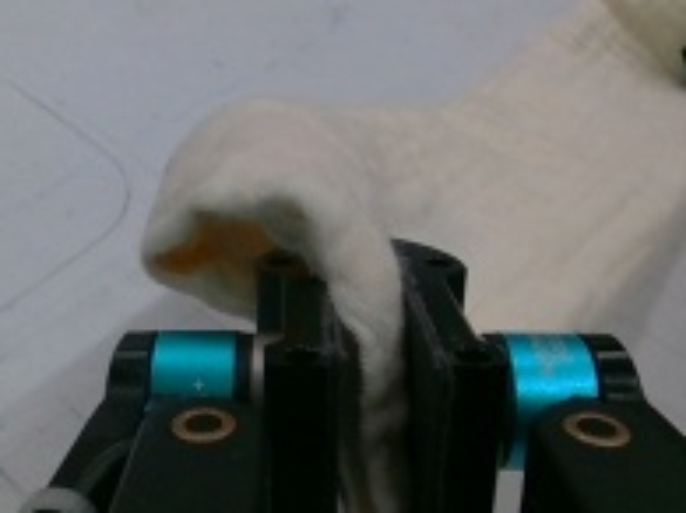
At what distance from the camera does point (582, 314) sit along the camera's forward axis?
18.8 cm

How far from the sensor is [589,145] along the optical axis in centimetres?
24.1

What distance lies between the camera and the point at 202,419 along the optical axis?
6.8cm

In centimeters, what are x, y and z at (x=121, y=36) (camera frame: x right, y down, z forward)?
(-7.8, -7.7, 26.4)

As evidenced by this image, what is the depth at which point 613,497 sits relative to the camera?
63mm

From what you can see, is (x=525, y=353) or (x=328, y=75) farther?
(x=328, y=75)

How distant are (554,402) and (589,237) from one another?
13.5 centimetres

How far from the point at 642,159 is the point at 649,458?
0.631 ft

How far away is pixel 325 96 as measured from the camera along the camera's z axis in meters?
0.260

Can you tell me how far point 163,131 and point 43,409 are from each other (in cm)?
10.2

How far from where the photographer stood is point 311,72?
269 mm

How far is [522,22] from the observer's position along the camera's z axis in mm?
322

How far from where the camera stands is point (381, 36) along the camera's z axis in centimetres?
29.4

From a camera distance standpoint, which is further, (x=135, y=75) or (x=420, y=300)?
(x=135, y=75)

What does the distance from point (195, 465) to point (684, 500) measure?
0.131 feet

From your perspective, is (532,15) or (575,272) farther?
(532,15)

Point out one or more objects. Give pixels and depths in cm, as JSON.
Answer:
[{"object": "cloth", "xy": [568, 166], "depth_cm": 23.1}]

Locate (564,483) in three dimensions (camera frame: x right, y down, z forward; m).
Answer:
(0.019, 0.019, 0.066)
